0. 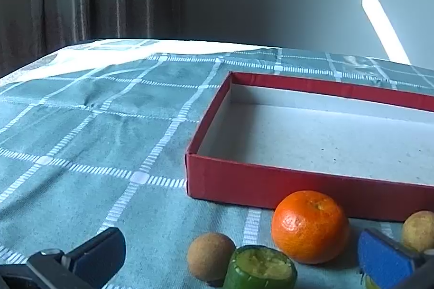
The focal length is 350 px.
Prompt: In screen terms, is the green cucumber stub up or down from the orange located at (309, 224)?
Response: Down

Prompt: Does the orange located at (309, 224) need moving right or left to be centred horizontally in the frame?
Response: Left

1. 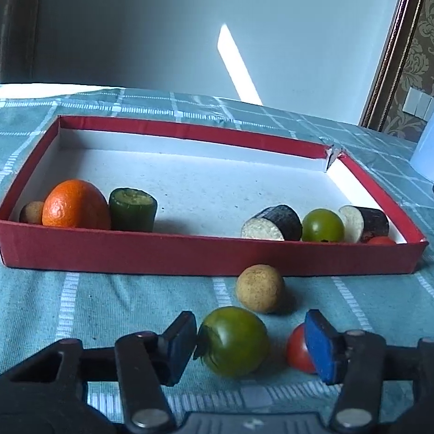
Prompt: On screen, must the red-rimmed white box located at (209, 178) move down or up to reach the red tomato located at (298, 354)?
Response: Down

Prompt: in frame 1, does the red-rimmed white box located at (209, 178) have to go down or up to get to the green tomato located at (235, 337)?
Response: Down

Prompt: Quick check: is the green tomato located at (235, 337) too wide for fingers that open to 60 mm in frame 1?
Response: No

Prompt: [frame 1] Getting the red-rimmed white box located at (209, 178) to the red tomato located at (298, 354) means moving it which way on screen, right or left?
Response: Right

